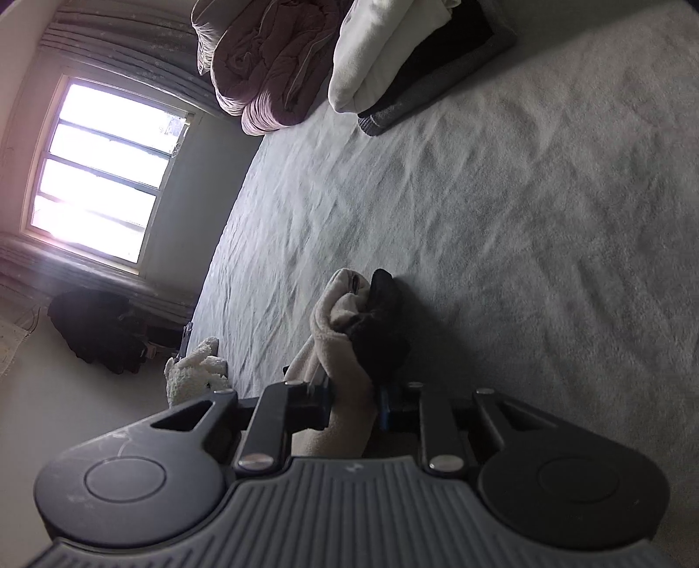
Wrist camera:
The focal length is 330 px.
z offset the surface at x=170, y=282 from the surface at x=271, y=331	195.9 centimetres
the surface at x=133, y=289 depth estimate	216.4 centimetres
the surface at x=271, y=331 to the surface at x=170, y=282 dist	240.3 centimetres
